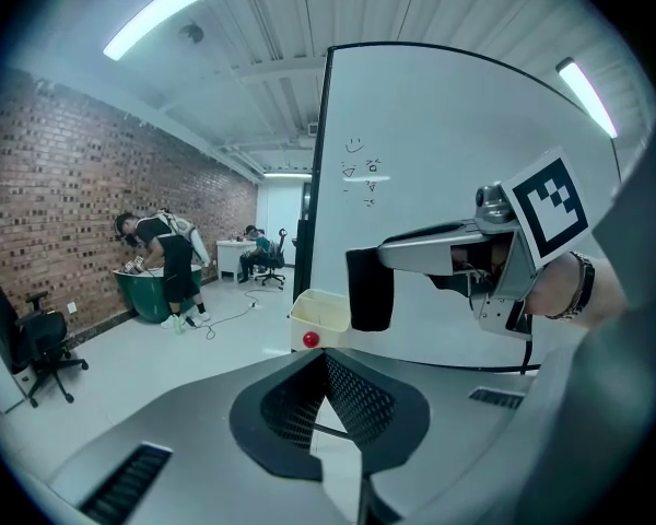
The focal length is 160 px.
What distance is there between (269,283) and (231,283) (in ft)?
2.51

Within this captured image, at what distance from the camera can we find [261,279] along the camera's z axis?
11.170 feet

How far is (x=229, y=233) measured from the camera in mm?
3418

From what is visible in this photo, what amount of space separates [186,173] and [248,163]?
1620mm

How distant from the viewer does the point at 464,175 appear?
26.8 centimetres

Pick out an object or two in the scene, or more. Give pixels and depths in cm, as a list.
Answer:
- eraser [370,290]: 18.6 cm

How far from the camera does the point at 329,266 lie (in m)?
0.38

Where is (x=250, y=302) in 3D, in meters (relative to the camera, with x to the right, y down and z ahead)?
(-1.176, 0.612, 2.340)

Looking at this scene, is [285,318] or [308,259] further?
[285,318]

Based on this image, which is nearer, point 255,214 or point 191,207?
point 191,207

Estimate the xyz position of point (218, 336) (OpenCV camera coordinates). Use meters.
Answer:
(-1.153, 0.780, 1.453)

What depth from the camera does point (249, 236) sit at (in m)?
3.48

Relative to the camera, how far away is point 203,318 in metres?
1.63

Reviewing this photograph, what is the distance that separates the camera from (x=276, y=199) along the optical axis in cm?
380.5

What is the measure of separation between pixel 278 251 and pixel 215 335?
2.20 metres

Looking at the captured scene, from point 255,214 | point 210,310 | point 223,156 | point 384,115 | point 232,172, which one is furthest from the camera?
point 255,214

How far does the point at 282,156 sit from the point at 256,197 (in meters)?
1.31

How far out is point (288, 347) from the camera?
4.990ft
